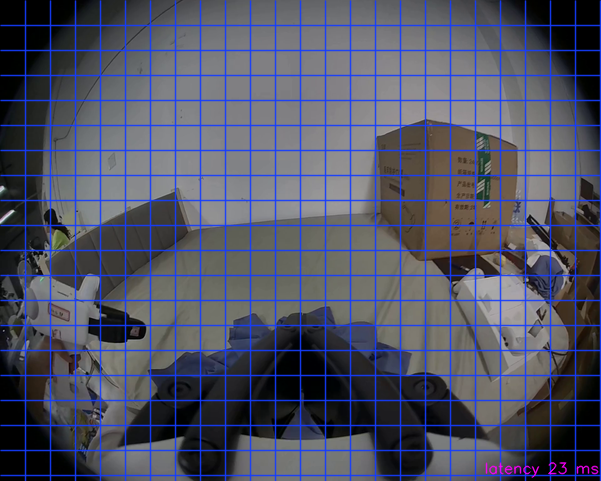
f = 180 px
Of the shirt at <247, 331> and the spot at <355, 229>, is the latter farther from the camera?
yes
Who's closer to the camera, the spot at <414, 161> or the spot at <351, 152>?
spot at <414, 161>
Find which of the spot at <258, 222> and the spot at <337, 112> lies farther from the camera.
spot at <258, 222>
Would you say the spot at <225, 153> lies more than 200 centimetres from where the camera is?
no
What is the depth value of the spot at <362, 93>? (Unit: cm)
80.3
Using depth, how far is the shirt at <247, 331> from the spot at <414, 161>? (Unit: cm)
74.8
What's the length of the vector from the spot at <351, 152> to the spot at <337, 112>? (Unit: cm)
27.2
